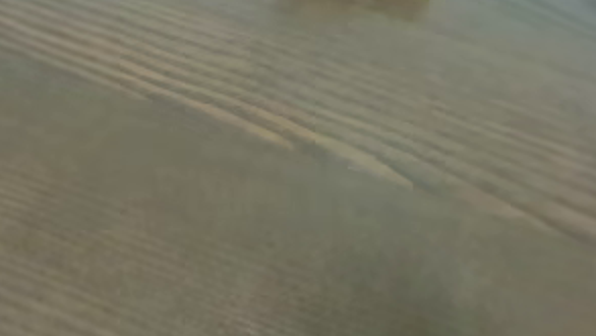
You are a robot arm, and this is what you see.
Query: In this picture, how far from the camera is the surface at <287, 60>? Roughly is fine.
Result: 38 cm
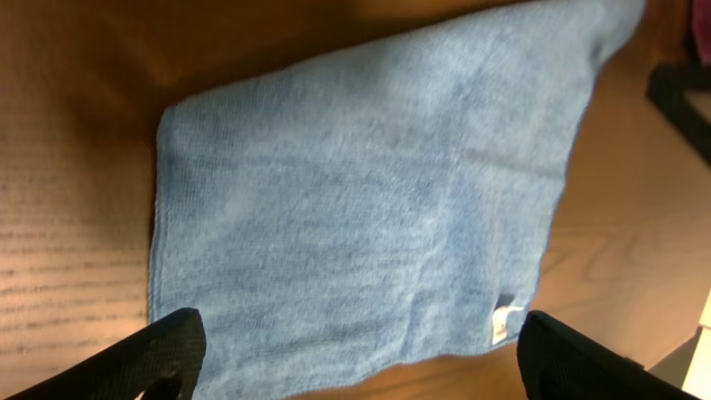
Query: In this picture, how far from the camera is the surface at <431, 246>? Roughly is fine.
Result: 23 cm
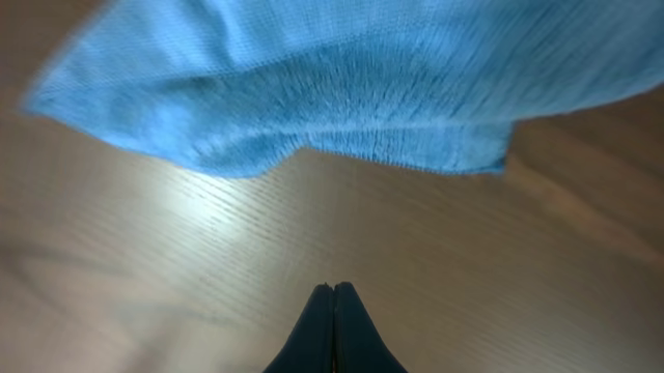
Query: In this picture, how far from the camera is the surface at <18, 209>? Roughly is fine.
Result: 24 cm
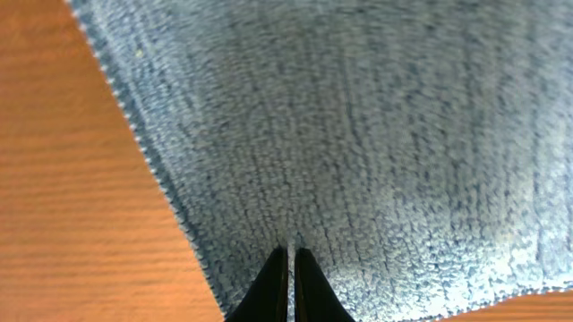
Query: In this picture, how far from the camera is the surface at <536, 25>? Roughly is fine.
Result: 7 cm
